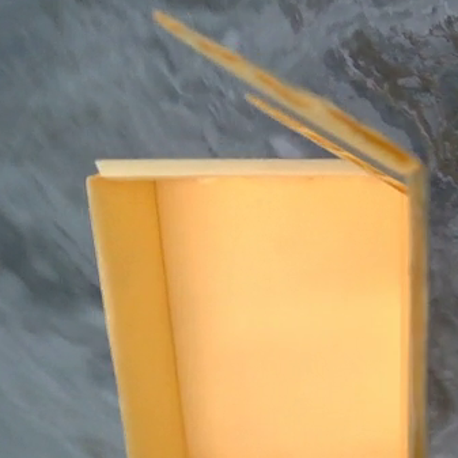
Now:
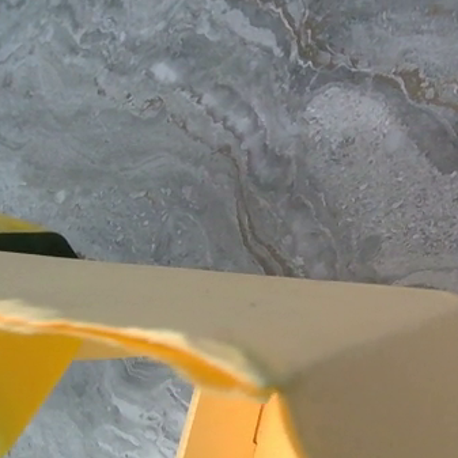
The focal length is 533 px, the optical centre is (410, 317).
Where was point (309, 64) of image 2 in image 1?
[449, 178]
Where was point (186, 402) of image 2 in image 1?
out of view
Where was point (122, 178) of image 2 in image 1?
hidden
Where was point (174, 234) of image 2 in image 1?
hidden
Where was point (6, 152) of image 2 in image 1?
hidden
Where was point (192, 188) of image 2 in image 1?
hidden
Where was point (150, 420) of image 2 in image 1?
out of view
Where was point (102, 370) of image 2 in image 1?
hidden
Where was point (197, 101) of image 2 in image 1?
hidden
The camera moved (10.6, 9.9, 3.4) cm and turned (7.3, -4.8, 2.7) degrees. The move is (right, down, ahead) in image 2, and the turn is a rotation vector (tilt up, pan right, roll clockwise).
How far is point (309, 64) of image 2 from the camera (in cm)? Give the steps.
Match in image 1: (449, 178)
Lens distortion: small
Without the rotation = (449, 178) rotated by (-7.3, 4.8, -2.7) degrees = (488, 245)
Shift in y = 245 − 64 = 181 px
Pixels from centre = 245 − 317 = -72 px
Depth = (focal length × move down − pixels from centre × move ahead) / shift = (533 × 9.9 − (-72) × 3.4) / 181 = (5276.7 − (-244.8)) / 181 = 5521.5 / 181 = 30.5 cm
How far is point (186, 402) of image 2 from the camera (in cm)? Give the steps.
Match in image 1: out of view, so can't triangulate
Depth by eye ≈ 27.6 cm
